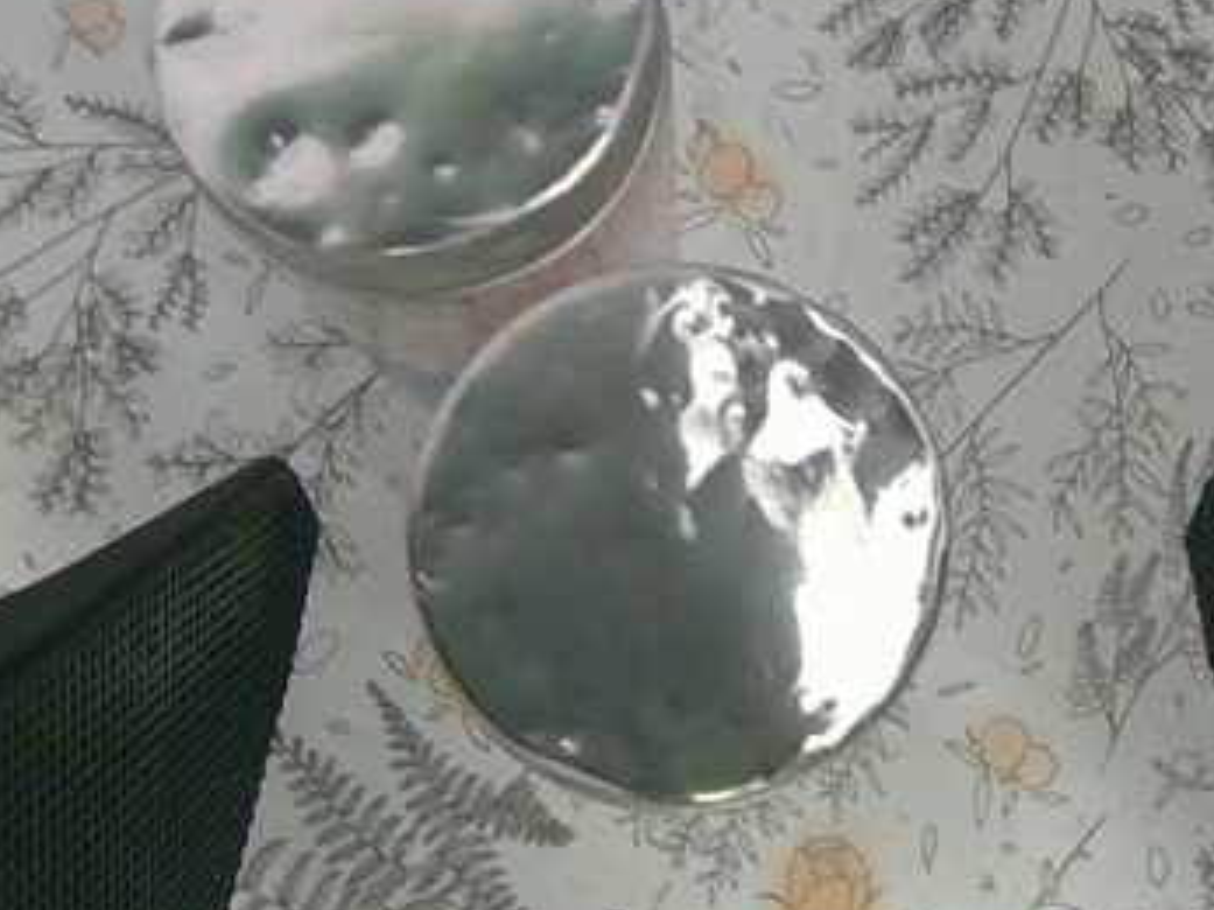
- Does the silver-lidded jar seen at column 680, row 470 surpass 2.4 centimetres in width? Yes or no?
= Yes.
- What's the camera's distance to the silver-lidded jar seen at column 680, row 470 (cm)? Leave out the unit.
= 15.6
